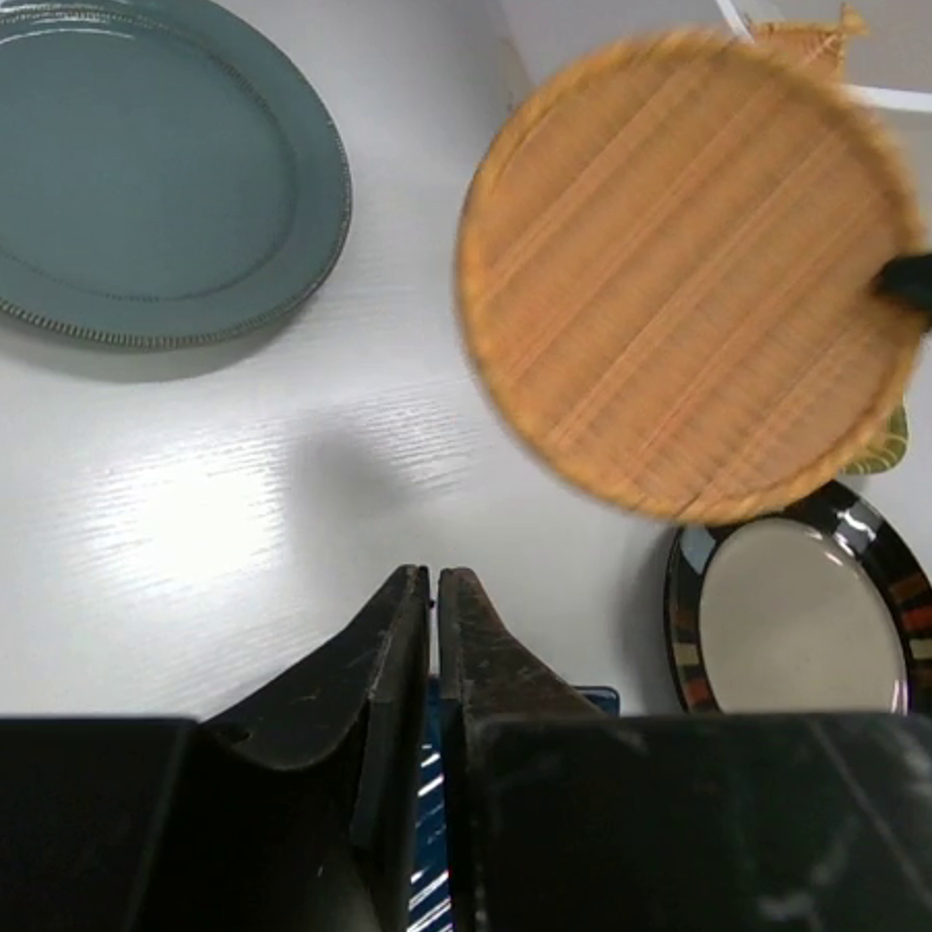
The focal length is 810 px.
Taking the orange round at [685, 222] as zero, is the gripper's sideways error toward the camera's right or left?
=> left
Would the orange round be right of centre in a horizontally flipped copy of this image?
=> no
